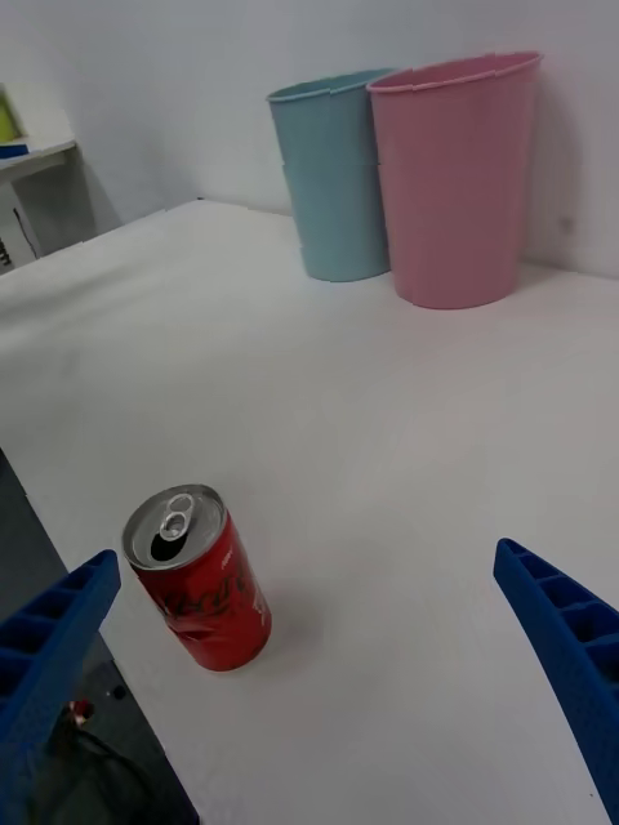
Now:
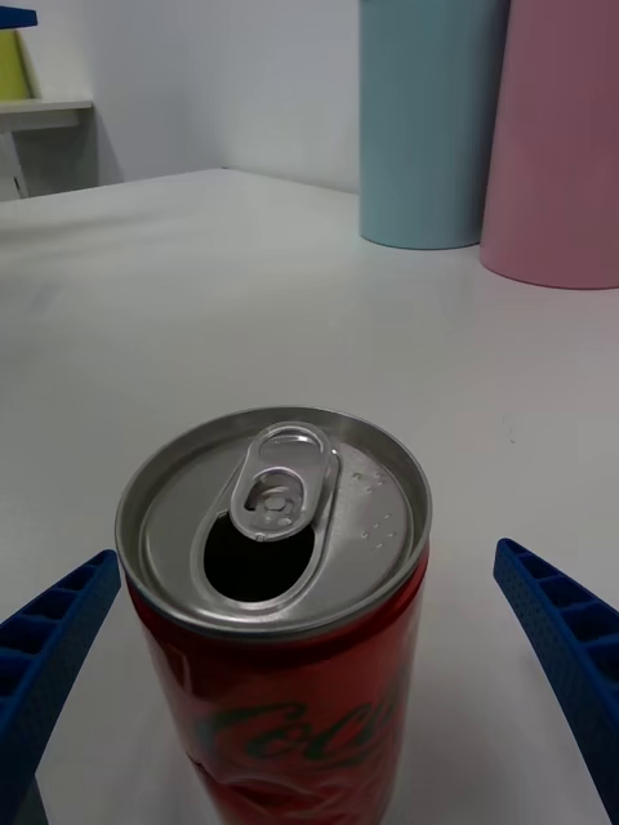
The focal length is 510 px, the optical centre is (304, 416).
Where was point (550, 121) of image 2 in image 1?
[410, 194]
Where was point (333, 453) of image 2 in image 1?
[196, 503]
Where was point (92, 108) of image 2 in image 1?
[75, 147]
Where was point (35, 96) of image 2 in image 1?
[22, 134]
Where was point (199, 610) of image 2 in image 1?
[148, 564]
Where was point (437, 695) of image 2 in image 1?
[299, 599]
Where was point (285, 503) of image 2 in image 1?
[178, 525]
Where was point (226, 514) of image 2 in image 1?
[158, 533]
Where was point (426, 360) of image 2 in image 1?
[333, 390]
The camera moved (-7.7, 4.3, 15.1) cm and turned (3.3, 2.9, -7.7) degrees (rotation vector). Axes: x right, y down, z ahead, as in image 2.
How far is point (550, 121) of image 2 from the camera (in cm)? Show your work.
Match in image 1: (410, 194)
Lens distortion: small
Without the rotation = (410, 194) rotated by (-3.3, -2.9, 7.7) degrees = (407, 244)
Shift in x = 407 - 550 = -143 px
Pixels from centre = 407 - 304 = 103 px
Depth = (focal length * move right - pixels from centre * move ahead) / shift = (510 * (-7.7) - 103 * 15.1) / (-143) = (-3927 - 1555.3) / (-143) = -5482.3 / (-143) = 38.3 cm
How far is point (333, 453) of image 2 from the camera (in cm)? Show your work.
Match in image 1: (196, 503)
Lens distortion: small
Without the rotation = (196, 503) rotated by (-3.3, -2.9, 7.7) degrees = (154, 517)
Shift in x = 154 - 333 = -179 px
Pixels from centre = 154 - 304 = -150 px
Depth = (focal length * move right - pixels from centre * move ahead) / shift = (510 * (-7.7) - (-150) * 15.1) / (-179) = (-3927 - (-2265)) / (-179) = -1662 / (-179) = 9.3 cm
